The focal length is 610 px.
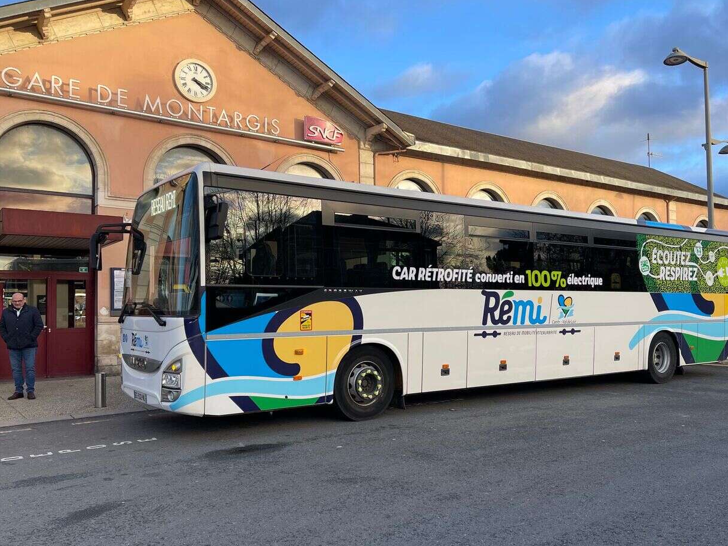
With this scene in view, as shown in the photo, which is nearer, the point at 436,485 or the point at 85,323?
the point at 436,485

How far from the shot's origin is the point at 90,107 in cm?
1341

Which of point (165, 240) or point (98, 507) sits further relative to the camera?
point (165, 240)

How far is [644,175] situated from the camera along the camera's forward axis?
2935 cm

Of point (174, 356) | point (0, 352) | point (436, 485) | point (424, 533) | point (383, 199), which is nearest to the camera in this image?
point (424, 533)

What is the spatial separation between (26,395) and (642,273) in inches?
453

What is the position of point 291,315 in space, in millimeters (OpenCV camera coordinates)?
(-912, 534, 7690)

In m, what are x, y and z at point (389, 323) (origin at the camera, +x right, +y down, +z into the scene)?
(0.36, 0.70, 8.52)

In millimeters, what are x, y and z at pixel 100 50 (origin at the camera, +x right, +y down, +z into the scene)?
(-5843, -4942, 13760)

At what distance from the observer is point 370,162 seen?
1774cm

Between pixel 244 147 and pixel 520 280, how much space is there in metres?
8.46

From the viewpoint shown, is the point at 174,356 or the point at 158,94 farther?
the point at 158,94

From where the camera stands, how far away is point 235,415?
8821 mm

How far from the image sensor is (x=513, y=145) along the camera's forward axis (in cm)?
2607

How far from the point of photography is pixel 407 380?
871 centimetres

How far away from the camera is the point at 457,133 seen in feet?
79.2

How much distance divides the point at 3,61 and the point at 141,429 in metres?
8.99

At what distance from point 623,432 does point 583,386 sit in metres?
4.53

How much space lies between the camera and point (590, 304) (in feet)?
35.4

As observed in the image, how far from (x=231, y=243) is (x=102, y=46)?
358 inches

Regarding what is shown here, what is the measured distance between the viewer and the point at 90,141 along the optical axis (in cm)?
1343

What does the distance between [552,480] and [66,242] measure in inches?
431

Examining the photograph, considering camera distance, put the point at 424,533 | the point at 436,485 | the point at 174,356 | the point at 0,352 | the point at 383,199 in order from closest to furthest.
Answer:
the point at 424,533 < the point at 436,485 < the point at 174,356 < the point at 383,199 < the point at 0,352
